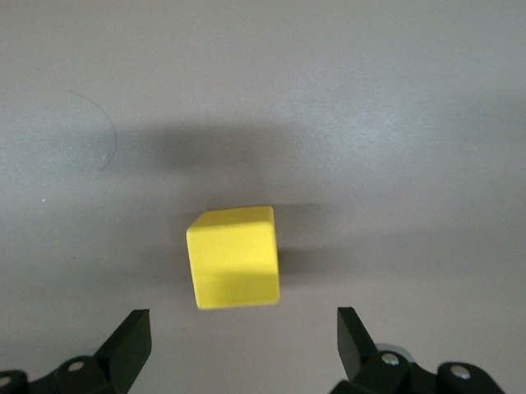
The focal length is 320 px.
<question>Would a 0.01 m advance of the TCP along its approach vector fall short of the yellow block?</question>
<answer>yes</answer>
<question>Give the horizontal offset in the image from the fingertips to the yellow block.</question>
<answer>0.007 m to the left</answer>
